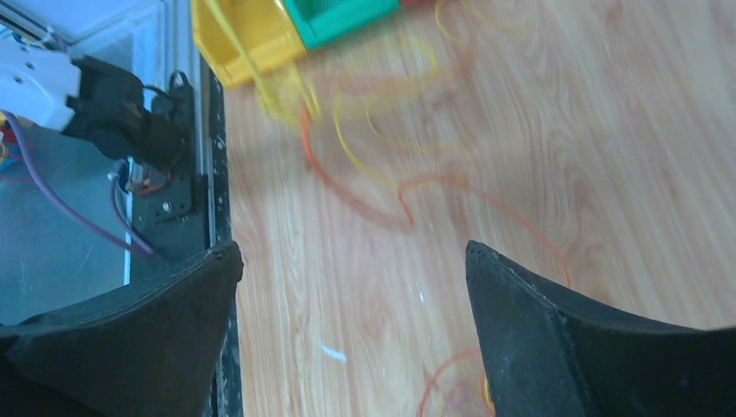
- point-to-point distance the surface at (138, 145)–the surface at (275, 26) (cm): 24.0
- the surface at (69, 134) depth (from camera) (cm): 38.4
- sensor-to-surface at (370, 245) distance (cm): 39.0
- the surface at (126, 40) distance from viewpoint (cm): 62.2
